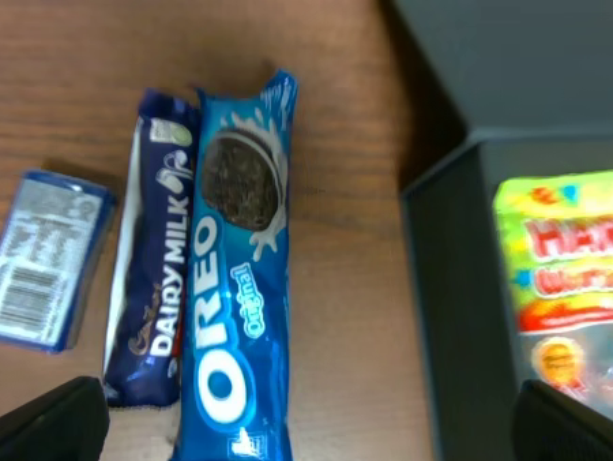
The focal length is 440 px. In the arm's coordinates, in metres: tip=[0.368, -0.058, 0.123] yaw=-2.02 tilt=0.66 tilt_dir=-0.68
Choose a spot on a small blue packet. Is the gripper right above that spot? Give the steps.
Small blue packet: pixel (146, 304)
Going straight down, the gripper lands at: (262, 365)
Offset right in the image ≈ -0.051 m
Offset up in the image ≈ 0.025 m
Image right, in the arm's axes = (cos(yaw), sin(yaw)) = (cos(-2.02), sin(-2.02)) = (-0.434, -0.901)
Image up, in the arm's axes = (-sin(yaw), cos(yaw)) = (0.901, -0.434)
Move = offset right × image right + offset up × image up = -0.051 × (-0.434, -0.901) + 0.025 × (0.901, -0.434) = (0.045, 0.035) m
Target = tip + move = (0.368, -0.058) + (0.045, 0.035) = (0.413, -0.023) m
Distance to move = √(0.045² + 0.035²) = 0.057 m
Lined up (within 0.02 m)? 0.057 ≥ 0.02, so no
